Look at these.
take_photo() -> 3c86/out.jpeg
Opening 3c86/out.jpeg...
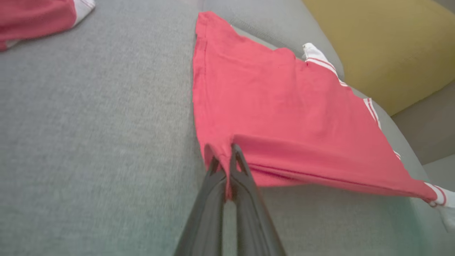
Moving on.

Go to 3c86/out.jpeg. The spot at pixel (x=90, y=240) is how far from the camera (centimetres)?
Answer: 10.6cm.
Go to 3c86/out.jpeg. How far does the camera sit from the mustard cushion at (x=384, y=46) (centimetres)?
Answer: It's about 62.5cm away.
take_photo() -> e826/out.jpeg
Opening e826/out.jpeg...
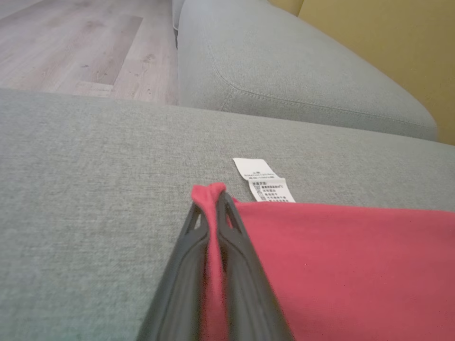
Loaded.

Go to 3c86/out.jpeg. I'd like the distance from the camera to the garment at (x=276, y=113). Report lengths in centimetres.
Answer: Somewhere near 23.6cm.
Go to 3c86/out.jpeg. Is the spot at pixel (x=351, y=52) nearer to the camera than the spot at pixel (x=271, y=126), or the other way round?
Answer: Going with the spot at pixel (x=271, y=126).
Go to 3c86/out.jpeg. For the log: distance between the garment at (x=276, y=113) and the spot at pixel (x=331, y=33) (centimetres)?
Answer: Roughly 92.4cm in a straight line.
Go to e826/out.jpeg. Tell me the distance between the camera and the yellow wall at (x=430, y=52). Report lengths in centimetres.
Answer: 62.6cm or so.
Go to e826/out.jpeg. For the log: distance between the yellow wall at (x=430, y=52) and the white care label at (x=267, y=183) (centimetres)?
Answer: Roughly 76.4cm in a straight line.
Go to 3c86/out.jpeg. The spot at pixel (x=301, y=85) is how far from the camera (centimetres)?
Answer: The spot at pixel (x=301, y=85) sits about 31.1cm away.
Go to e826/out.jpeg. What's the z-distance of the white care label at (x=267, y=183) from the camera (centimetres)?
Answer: I'd estimate 15.3cm.
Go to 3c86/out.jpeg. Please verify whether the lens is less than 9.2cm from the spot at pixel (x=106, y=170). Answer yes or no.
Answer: No.
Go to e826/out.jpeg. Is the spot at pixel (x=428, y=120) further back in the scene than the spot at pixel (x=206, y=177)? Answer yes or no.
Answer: Yes.
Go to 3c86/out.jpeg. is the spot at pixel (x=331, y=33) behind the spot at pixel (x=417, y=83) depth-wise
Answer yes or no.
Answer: Yes.
